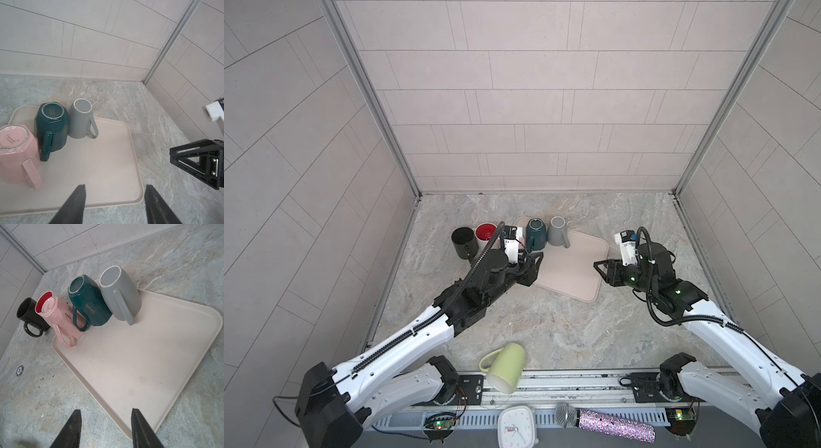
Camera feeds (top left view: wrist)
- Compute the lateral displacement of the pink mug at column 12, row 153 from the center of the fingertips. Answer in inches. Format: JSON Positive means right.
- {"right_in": -6.7}
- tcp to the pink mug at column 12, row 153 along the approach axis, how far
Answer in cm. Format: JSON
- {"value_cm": 10.6}
